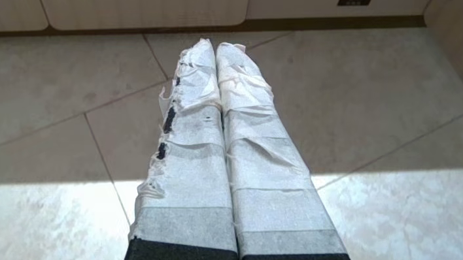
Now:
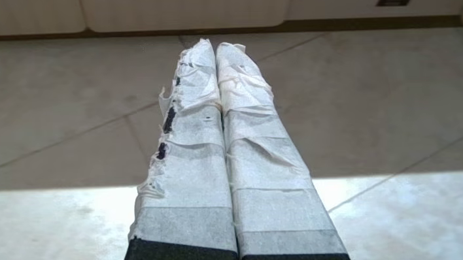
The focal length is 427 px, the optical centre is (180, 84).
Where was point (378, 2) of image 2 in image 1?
[339, 2]
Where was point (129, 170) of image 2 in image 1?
[84, 167]
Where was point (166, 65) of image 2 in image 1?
[129, 63]
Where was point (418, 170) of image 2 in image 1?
[371, 169]
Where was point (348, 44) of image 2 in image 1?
[311, 43]
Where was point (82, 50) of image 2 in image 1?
[45, 48]
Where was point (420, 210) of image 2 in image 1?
[371, 209]
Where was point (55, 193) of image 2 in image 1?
[8, 188]
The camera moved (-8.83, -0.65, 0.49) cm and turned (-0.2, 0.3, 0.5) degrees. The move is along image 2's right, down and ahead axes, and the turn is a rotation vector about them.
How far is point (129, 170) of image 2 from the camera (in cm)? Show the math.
Match in image 1: (84, 167)
Lens distortion: small
With the camera's turn undone = (84, 167) rotated by (0.2, -0.3, -0.5) degrees = (82, 166)
Shift in x = 82 - 129 = -47 px
Pixels from centre = 82 - 180 = -98 px
Depth = (focal length × move right - pixels from centre × move ahead) / shift = (427 × (-8.83) - (-98) × 0.49) / (-47) = (-3770.41 - (-48.02)) / (-47) = -3722.39 / (-47) = 79.2 cm
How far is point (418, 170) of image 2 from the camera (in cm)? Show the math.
Match in image 1: (371, 169)
Lens distortion: small
With the camera's turn undone = (371, 169) rotated by (0.2, -0.3, -0.5) degrees = (369, 166)
Shift in x = 369 - 418 = -49 px
Pixels from centre = 369 - 180 = 189 px
Depth = (focal length × move right - pixels from centre × move ahead) / shift = (427 × (-8.83) - 189 × 0.49) / (-49) = (-3770.41 - 92.61) / (-49) = -3863.02 / (-49) = 78.8 cm
